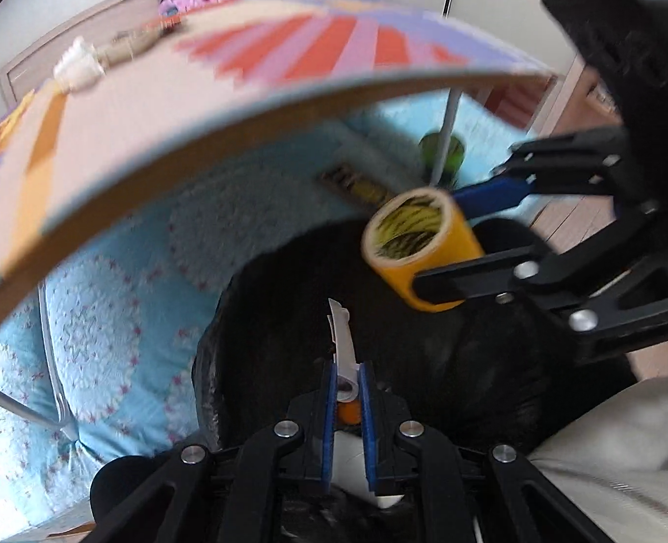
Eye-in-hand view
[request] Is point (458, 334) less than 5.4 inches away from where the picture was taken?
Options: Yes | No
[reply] No
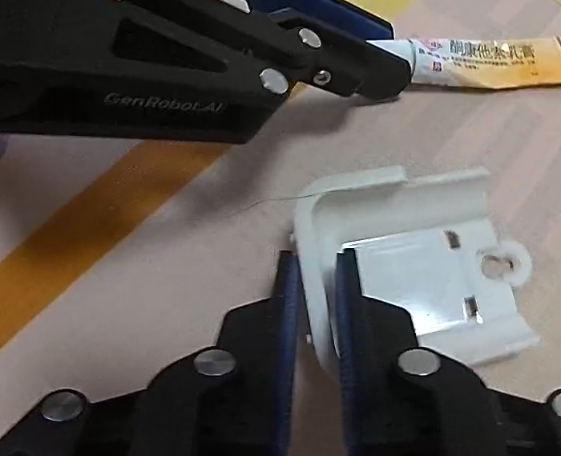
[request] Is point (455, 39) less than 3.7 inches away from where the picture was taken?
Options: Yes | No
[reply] No
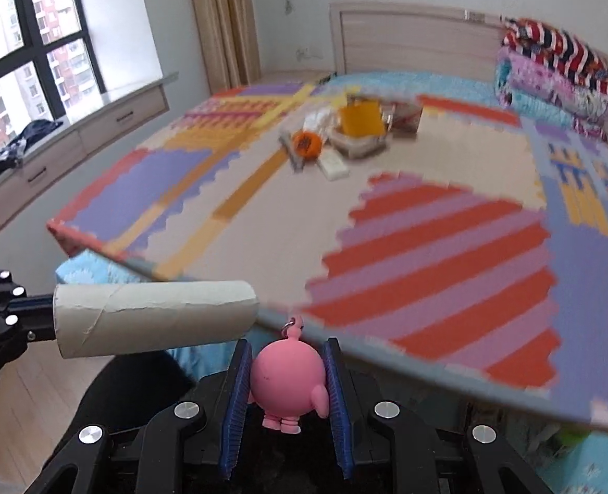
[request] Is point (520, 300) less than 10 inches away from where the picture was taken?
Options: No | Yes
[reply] Yes
